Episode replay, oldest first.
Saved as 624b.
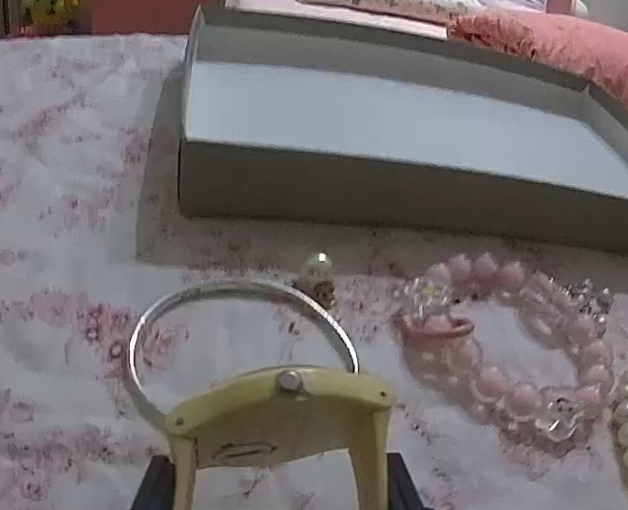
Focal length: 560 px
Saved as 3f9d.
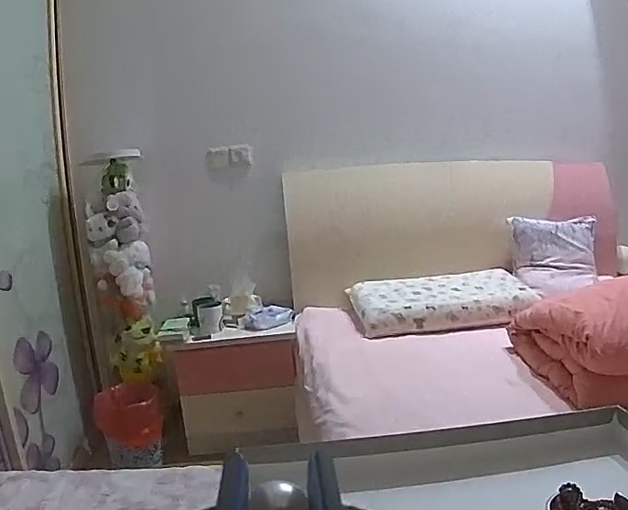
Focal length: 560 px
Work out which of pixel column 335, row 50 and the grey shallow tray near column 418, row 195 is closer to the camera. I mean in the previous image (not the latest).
the grey shallow tray near column 418, row 195
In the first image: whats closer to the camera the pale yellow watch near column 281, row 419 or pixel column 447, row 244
The nearer one is the pale yellow watch near column 281, row 419.
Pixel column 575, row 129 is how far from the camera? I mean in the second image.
About 2349mm from the camera.
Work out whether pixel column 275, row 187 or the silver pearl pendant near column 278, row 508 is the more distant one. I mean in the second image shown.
Looks like pixel column 275, row 187.
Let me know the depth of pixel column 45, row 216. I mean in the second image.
I'd estimate 1926mm.
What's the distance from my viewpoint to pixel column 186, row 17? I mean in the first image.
About 1764mm.
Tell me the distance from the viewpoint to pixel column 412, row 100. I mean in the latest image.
Its depth is about 2282mm.
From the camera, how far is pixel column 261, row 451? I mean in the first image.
116mm.
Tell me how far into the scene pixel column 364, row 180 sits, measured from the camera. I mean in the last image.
It's 2233mm away.
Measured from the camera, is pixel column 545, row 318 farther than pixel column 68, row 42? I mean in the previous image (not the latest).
no
